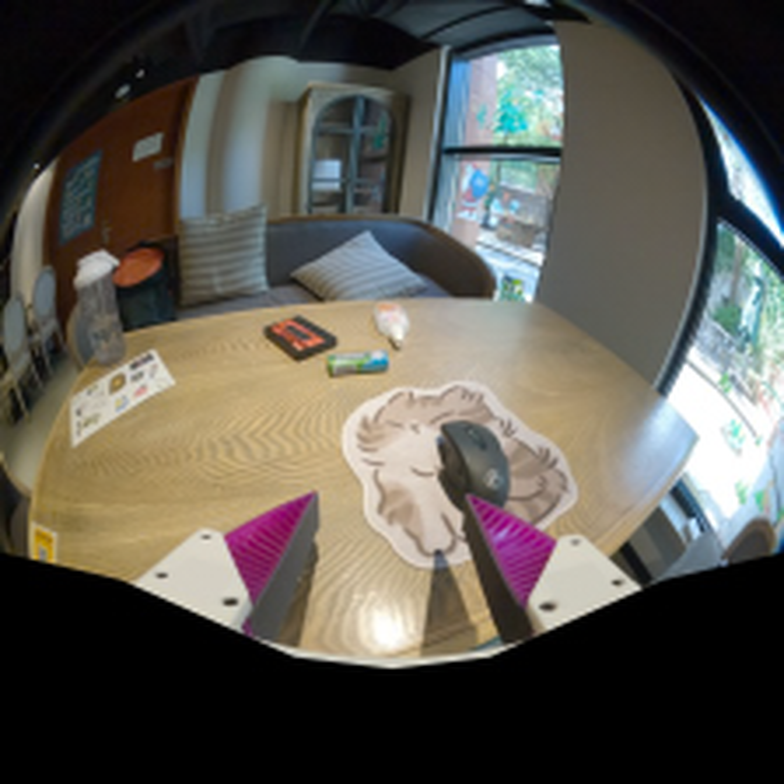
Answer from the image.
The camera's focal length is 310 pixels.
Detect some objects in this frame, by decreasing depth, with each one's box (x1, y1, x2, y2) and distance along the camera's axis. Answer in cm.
- gray sofa: [178, 217, 497, 318], 140.6 cm
- striped pillow: [290, 231, 427, 301], 125.6 cm
- striped pillow: [178, 206, 270, 308], 111.4 cm
- white glue bottle: [374, 301, 410, 350], 56.6 cm
- black and red box: [262, 315, 336, 360], 48.5 cm
- green battery: [326, 350, 388, 378], 44.0 cm
- animal-shaped mouse pad: [343, 382, 578, 567], 34.2 cm
- black computer mouse: [438, 420, 511, 511], 28.3 cm

